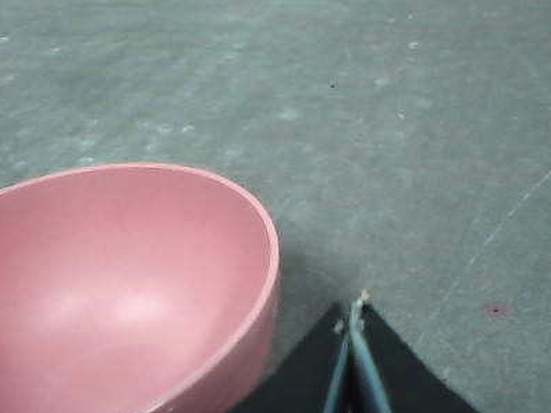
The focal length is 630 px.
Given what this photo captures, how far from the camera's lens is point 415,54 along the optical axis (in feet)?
1.777

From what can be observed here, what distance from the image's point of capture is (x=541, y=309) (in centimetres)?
27.9

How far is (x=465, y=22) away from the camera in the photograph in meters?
0.595

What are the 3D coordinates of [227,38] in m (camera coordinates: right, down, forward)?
(-0.046, -0.165, 0.623)

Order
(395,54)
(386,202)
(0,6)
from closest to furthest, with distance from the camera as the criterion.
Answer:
(386,202) < (395,54) < (0,6)

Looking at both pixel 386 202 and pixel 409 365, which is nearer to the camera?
pixel 409 365

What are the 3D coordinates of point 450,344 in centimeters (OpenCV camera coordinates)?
(7.7, 6.1, 27.1)

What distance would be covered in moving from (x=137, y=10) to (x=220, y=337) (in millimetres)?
551

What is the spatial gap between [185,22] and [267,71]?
17.6 cm

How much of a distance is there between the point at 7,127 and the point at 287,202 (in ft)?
0.825

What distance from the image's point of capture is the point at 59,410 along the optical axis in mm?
269

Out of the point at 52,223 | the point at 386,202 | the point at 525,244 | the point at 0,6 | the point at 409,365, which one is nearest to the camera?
the point at 409,365

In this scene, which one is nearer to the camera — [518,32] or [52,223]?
[52,223]

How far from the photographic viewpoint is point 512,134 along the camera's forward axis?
40.9 centimetres

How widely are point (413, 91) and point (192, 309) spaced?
279 millimetres

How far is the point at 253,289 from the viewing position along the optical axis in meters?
0.244

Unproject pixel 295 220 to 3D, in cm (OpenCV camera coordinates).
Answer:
(1.2, 0.8, 36.1)

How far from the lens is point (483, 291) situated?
0.963 feet

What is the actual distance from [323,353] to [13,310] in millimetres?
218

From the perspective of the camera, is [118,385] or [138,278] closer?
[118,385]

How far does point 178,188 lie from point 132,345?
73 millimetres

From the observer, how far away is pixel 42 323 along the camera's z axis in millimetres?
290

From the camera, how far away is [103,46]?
25.09 inches
